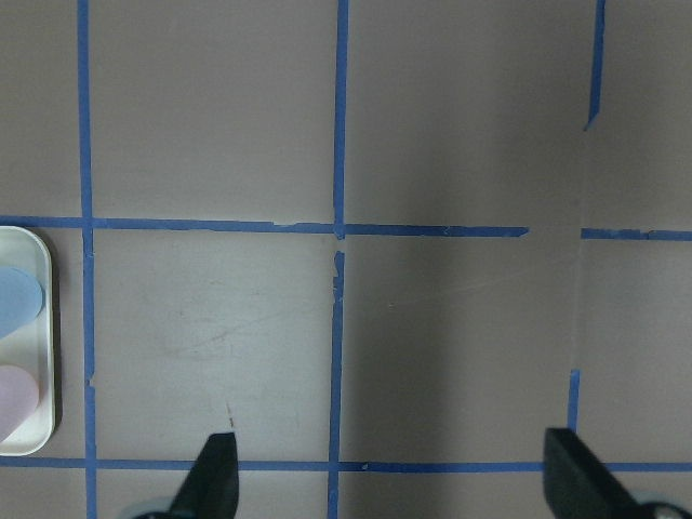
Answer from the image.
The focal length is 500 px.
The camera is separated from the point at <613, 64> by 47.9 centimeters.
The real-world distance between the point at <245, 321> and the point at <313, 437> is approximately 13.5 centimeters.
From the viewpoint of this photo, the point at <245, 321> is 49.2 centimeters away.
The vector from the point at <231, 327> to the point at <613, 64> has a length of 44.7 centimeters.
